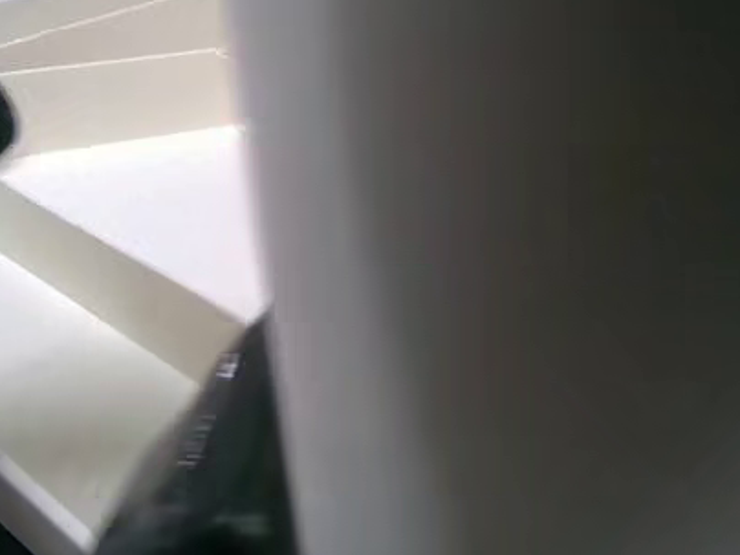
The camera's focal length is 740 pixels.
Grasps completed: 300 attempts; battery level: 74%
Prompt: Tell me: the surface at (237,387) or the point near (598,255), which is nearer the camera?
Response: the point near (598,255)

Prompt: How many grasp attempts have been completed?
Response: 300 attempts

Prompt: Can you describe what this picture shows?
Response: A large, blurry grey surface fills most of the view, with pale angled panels and a dark object with light markings on the left.

Prompt: What's the z-distance of the surface at (361,319) from the camera? [inches]
Response: 2.4in

Prompt: In this picture, how far from the camera is the surface at (623,268)? [inches]
Response: 2.0in

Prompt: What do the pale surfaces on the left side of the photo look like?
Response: Pale, angled panels or steps

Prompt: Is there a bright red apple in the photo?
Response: No, there is no red apple in view.

